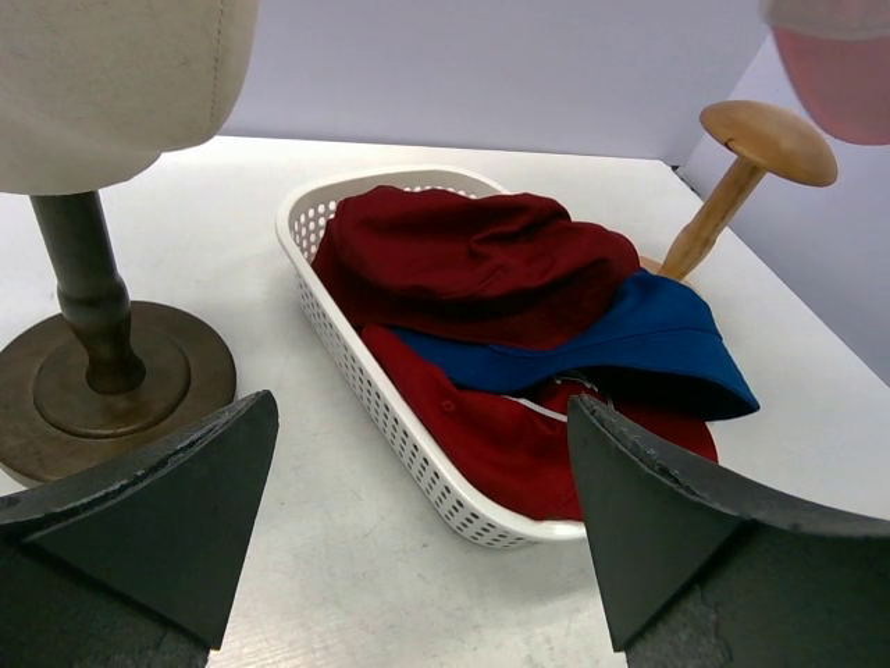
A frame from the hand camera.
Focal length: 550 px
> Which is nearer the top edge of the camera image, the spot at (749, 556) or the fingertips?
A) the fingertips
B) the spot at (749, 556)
A)
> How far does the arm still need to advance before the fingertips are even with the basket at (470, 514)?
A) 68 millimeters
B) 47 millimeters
B)
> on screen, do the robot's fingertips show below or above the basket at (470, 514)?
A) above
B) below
A)
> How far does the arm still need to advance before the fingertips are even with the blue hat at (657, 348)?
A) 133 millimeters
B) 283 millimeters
A)
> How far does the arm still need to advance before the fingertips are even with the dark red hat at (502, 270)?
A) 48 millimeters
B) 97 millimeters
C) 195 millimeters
C)
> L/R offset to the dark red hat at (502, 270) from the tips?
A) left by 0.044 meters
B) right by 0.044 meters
B)
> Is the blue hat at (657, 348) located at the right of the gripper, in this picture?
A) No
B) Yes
B)
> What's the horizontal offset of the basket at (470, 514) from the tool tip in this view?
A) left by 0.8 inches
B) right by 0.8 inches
B)
